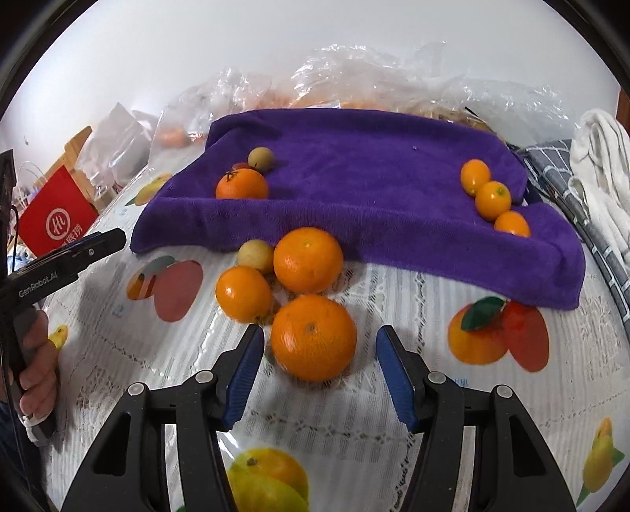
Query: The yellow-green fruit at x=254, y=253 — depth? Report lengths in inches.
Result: 6 inches.
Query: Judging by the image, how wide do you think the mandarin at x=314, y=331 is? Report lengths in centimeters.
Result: About 4 centimeters.
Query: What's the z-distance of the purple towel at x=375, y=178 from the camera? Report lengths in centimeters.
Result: The camera is 21 centimeters from the purple towel at x=375, y=178.
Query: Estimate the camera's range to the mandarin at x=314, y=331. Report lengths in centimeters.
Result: 10 centimeters.
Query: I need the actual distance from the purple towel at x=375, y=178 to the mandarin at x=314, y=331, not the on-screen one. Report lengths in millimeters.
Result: Roughly 160 millimeters.
